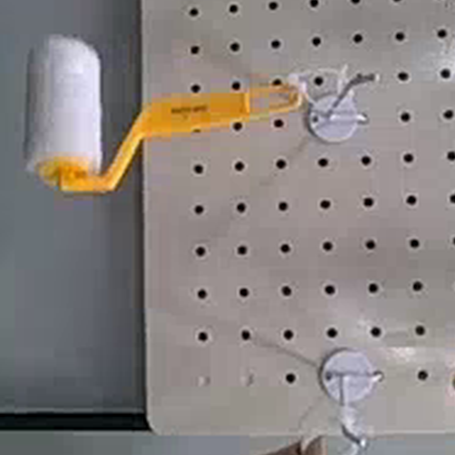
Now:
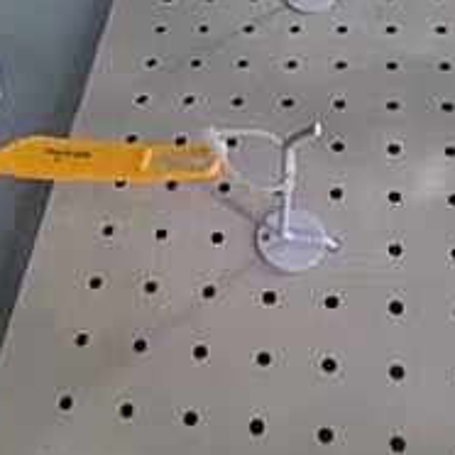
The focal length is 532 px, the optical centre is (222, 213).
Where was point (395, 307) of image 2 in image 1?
[407, 157]
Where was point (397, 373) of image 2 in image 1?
[411, 200]
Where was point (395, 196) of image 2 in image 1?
[403, 76]
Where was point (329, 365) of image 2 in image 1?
[367, 202]
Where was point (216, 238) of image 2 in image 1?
[278, 123]
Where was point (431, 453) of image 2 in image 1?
[434, 245]
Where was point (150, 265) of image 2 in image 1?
[234, 150]
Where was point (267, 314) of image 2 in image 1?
[323, 174]
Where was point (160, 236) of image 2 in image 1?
[236, 128]
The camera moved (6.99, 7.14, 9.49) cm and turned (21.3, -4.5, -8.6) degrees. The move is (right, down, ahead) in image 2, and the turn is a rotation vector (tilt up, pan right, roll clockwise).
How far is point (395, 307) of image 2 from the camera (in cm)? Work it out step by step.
In image 1: (407, 157)
Lens distortion: small
Corrected for the turn = (407, 157) rotated by (-21.3, 4.5, 8.6) degrees = (456, 394)
Shift in y = 394 - 307 = 87 px
Pixels from centre = 394 - 213 = 181 px
Depth = (focal length * move down - pixels from centre * move ahead) / shift = (532 * 7.14 - 181 * 9.49) / 87 = (3798.48 - 1717.69) / 87 = 2080.79 / 87 = 23.9 cm
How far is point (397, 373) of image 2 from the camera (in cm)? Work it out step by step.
In image 1: (411, 200)
Lens distortion: small
Corrected for the turn = (411, 200) rotated by (-21.3, 4.5, 8.6) degrees = (460, 444)
Shift in y = 444 - 373 = 71 px
Pixels from centre = 444 - 213 = 231 px
Depth = (focal length * move down - pixels from centre * move ahead) / shift = (532 * 7.14 - 231 * 9.49) / 71 = (3798.48 - 2192.19) / 71 = 1606.29 / 71 = 22.6 cm
